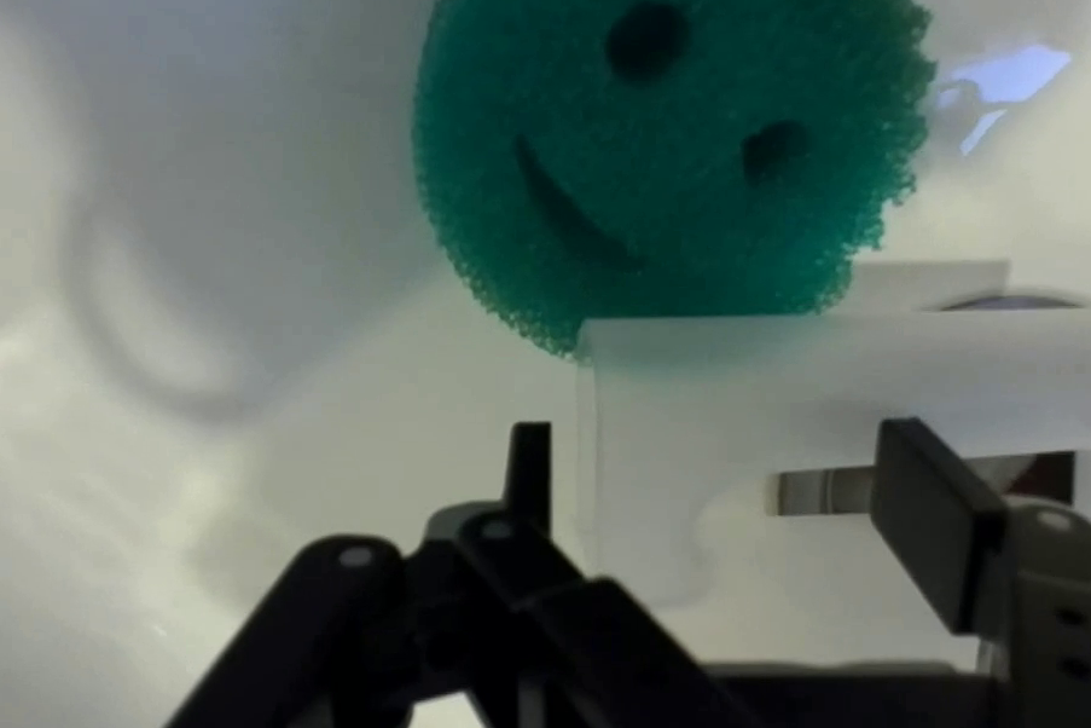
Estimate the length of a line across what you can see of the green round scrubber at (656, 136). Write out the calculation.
Physical size: about 9.6 cm
Opposite edges: (415, 136), (924, 136)
Apparent size = 924 - 415 = 509 px
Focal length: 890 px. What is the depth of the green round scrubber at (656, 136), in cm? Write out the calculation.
Distance = focal length * physical size / apparent size = 890 * 9.6 / 509 = 16.8 cm
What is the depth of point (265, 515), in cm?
23.5
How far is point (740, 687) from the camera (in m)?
0.09
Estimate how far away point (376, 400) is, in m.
0.22
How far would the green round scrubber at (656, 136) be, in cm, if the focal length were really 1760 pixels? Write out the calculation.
Distance = focal length * physical size / apparent size = 1760 * 9.6 / 509 = 33.2 cm
